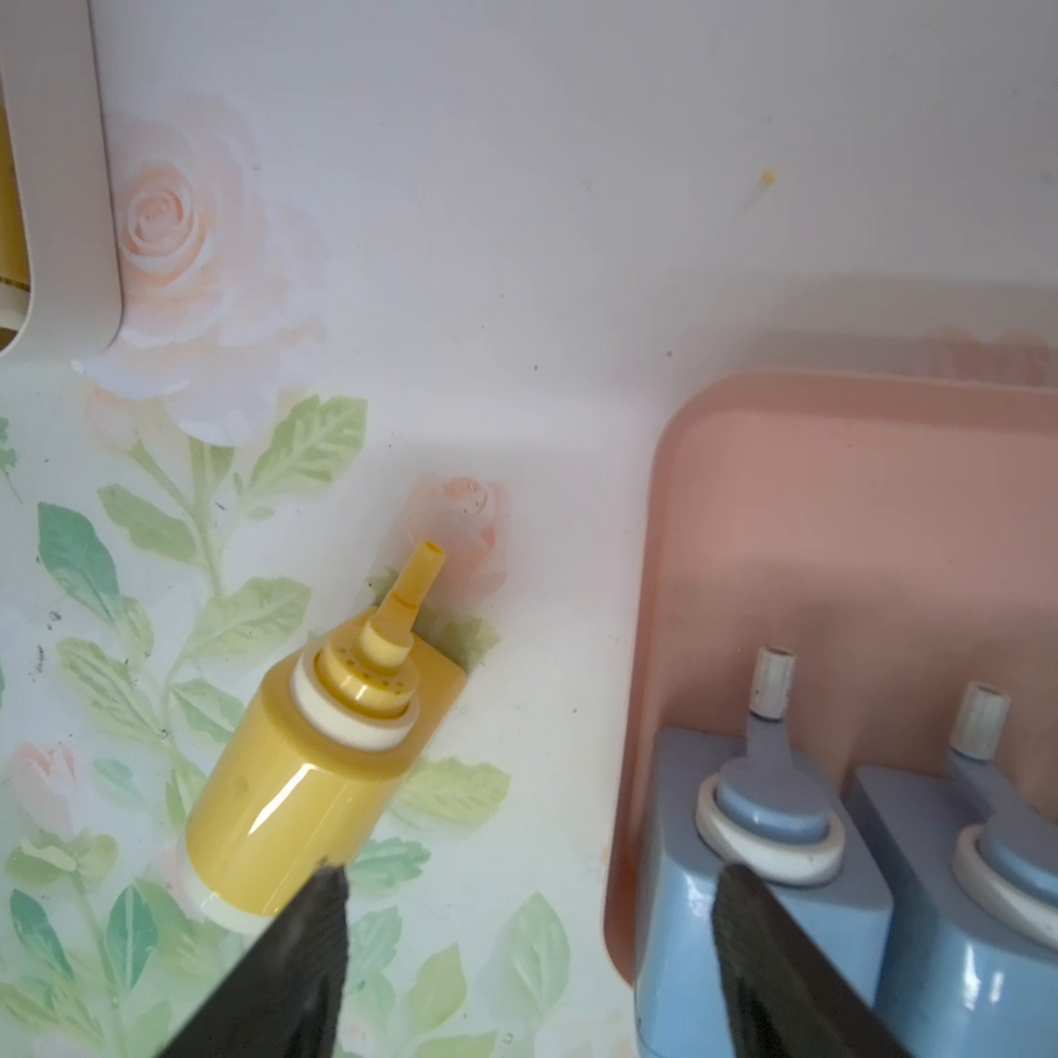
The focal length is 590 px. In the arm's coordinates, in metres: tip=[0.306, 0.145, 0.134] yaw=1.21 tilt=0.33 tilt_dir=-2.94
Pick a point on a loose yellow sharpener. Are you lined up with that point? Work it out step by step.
Loose yellow sharpener: at (296, 795)
Going straight down, the gripper lands at: (595, 636)
Offset right in the image ~ -0.068 m
Offset up in the image ~ -0.016 m
Image right, in the arm's axes = (cos(yaw), sin(yaw)) = (cos(1.21), sin(1.21)) = (0.353, 0.936)
Image up, in the arm's axes = (-sin(yaw), cos(yaw)) = (-0.936, 0.353)
Move = offset right * image right + offset up * image up = -0.068 * (0.353, 0.936) + (-0.016) * (-0.936, 0.353) = (-0.009, -0.069) m
New position = tip + move = (0.306, 0.145) + (-0.009, -0.069) = (0.297, 0.076) m
Distance to move = sqrt((-0.009)**2 + (-0.069)**2) = 0.070 m
Lined up (within 0.02 m)? 0.070 >= 0.02, so no
